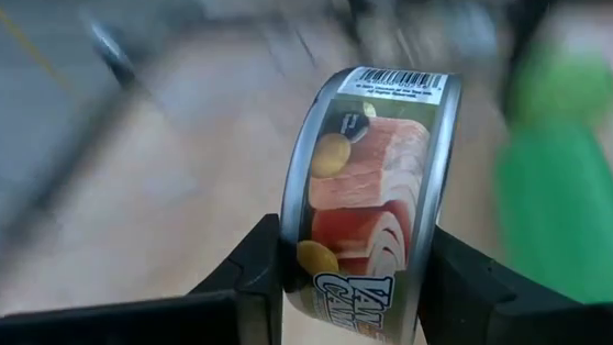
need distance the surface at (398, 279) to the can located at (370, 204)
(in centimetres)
1.8

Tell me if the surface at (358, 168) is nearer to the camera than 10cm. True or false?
True.

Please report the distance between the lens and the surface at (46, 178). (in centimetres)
36.4

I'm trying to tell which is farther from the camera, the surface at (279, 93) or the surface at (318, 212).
surface at (279, 93)

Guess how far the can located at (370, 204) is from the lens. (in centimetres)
7.9

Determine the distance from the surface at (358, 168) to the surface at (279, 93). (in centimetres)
35.0

